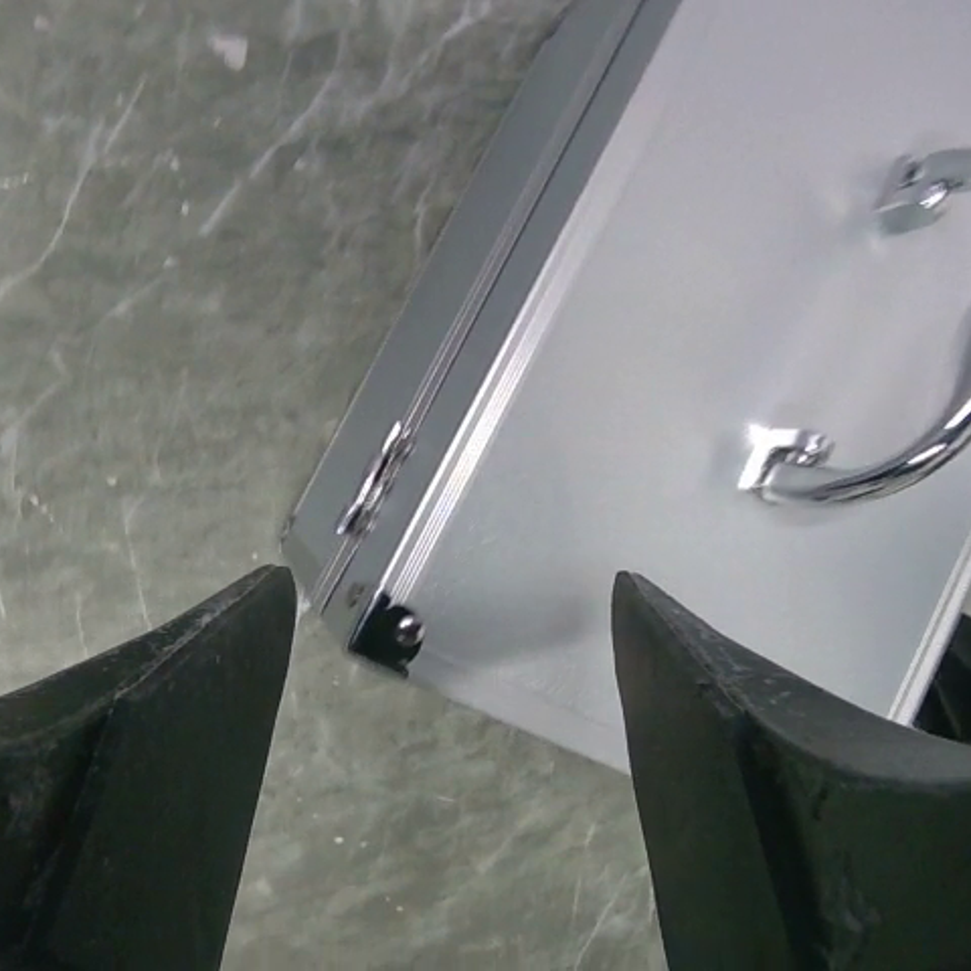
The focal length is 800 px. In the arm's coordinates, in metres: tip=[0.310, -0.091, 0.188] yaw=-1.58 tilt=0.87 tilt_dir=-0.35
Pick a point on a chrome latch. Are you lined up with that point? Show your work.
Chrome latch: pixel (361, 506)
Where the gripper would land if it went straight down: (451, 571)
Gap right in the image ≈ -0.012 m
Gap up in the image ≈ 0.012 m
Image right, in the arm's axes = (cos(yaw), sin(yaw)) = (cos(-1.58), sin(-1.58)) = (-0.009, -1.000)
Image up, in the arm's axes = (-sin(yaw), cos(yaw)) = (1.000, -0.009)
Move = gap right · image right + gap up · image up = -0.012 · (-0.009, -1.000) + 0.012 · (1.000, -0.009) = (0.012, 0.012) m
Target = tip + move = (0.310, -0.091) + (0.012, 0.012) = (0.322, -0.079) m
Distance to move = √(0.012² + 0.012²) = 0.017 m
Lined up (within 0.02 m)? 0.017 < 0.02, so yes
